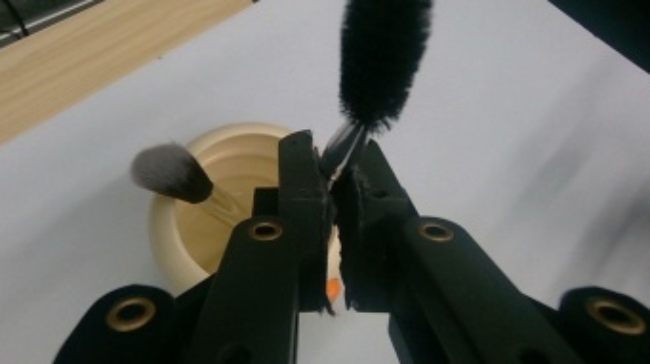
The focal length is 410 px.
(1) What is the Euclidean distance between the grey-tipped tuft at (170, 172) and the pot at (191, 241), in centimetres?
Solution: 3.8
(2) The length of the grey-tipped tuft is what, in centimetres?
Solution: 3.4
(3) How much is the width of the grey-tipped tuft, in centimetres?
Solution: 2.2
